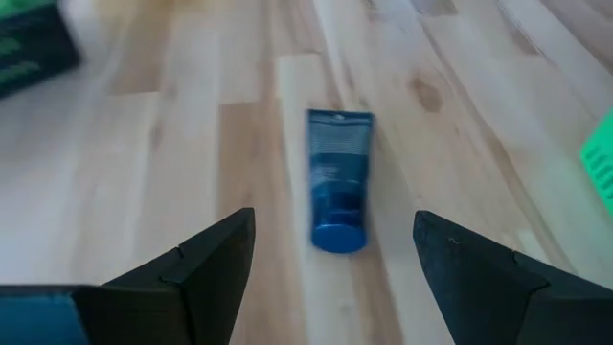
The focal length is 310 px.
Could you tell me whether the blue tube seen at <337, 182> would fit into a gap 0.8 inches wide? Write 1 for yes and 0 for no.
0

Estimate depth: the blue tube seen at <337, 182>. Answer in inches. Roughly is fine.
around 6 inches

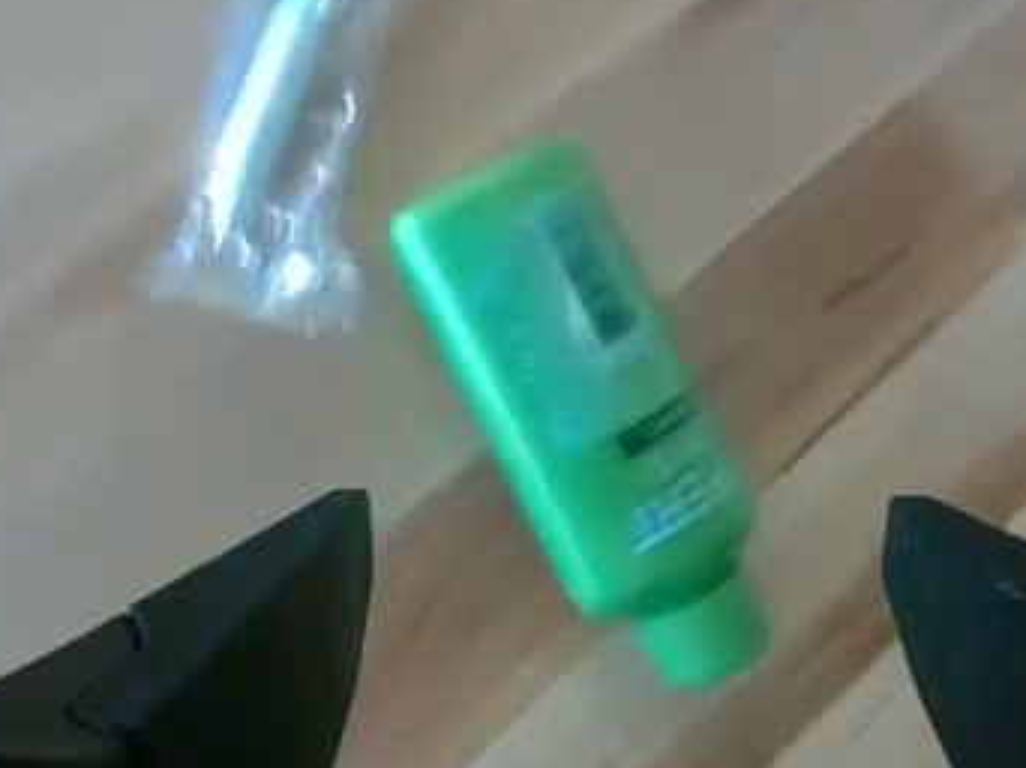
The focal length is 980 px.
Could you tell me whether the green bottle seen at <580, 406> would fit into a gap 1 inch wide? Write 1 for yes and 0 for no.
0

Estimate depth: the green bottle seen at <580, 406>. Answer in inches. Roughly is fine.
around 7 inches

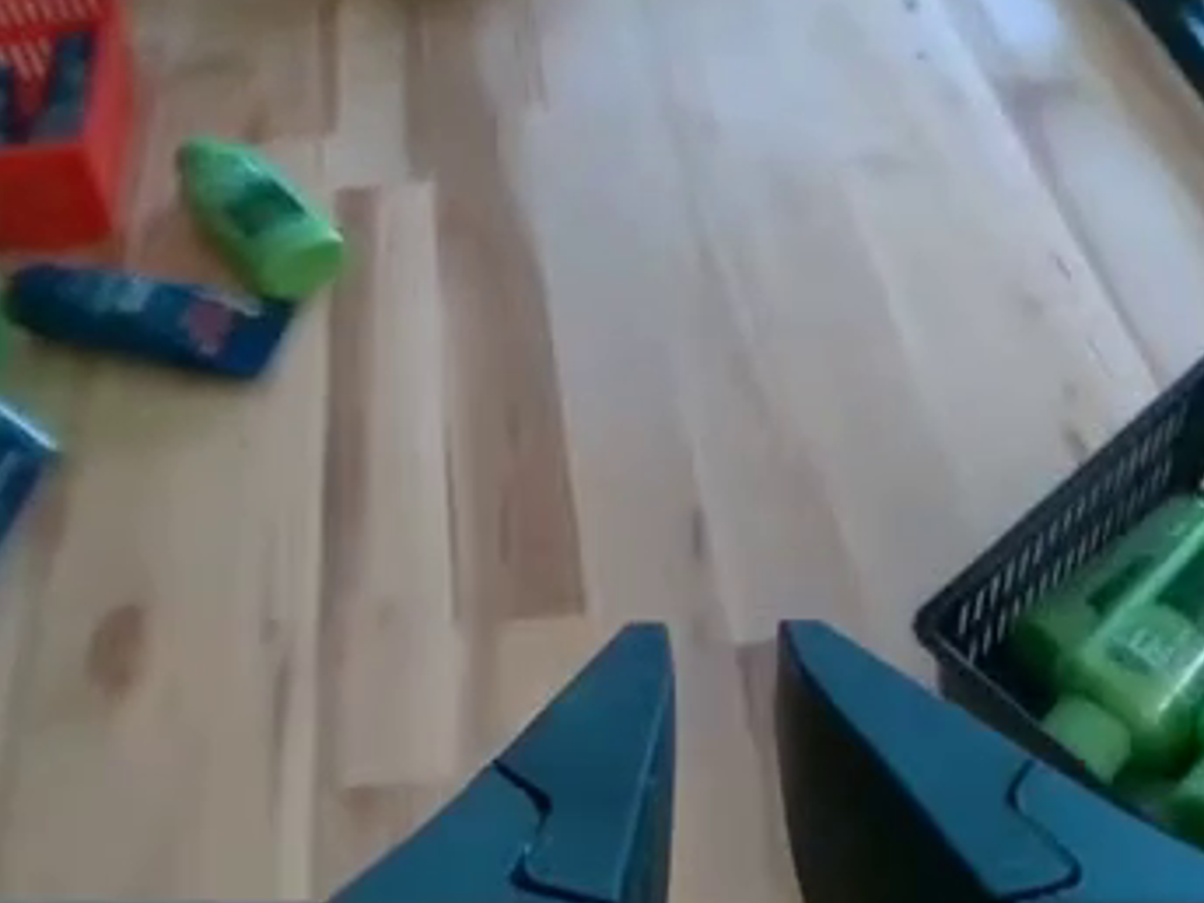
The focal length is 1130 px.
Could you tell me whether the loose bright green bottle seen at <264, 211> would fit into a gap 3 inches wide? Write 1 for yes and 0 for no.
1

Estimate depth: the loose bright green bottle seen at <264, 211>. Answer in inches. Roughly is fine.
around 18 inches

